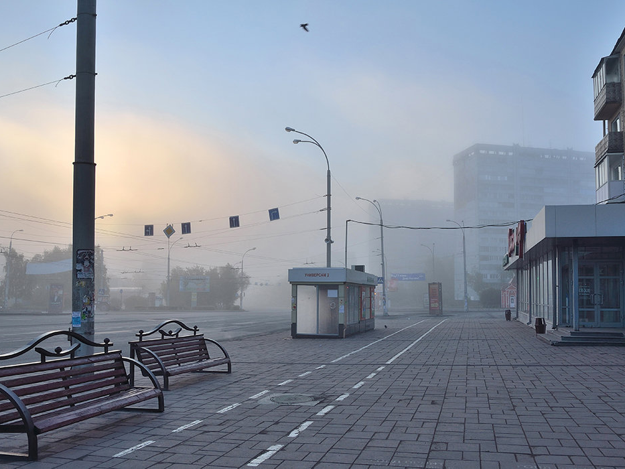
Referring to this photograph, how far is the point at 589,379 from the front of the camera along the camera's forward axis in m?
11.5

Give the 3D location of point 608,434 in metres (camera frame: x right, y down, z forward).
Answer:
(3.30, 2.23, 6.79)

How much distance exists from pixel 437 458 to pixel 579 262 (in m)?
21.1

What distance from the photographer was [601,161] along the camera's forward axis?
33.2m

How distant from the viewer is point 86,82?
30.0ft

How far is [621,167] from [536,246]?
10.7 meters

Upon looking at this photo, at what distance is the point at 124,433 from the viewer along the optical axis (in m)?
7.02

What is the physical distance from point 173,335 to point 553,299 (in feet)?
58.1

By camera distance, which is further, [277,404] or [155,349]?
[155,349]

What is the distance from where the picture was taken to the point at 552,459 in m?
5.72

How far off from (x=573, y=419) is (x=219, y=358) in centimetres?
686

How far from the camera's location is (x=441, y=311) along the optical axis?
60.5m

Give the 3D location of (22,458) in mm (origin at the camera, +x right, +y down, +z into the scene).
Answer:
(-2811, 2172, 5901)

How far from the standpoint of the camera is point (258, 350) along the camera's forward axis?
60.2ft

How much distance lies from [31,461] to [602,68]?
33744mm

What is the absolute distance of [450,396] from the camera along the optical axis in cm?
944

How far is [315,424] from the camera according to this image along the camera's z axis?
24.3 ft

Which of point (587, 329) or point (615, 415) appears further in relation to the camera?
point (587, 329)

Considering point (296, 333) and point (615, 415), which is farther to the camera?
point (296, 333)

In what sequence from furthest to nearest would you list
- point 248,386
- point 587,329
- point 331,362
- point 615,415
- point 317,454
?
point 587,329 → point 331,362 → point 248,386 → point 615,415 → point 317,454

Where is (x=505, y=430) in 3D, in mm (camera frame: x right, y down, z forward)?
(2222, 2257, 7017)

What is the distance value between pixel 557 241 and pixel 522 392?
14189 mm

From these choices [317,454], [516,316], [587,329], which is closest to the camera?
[317,454]
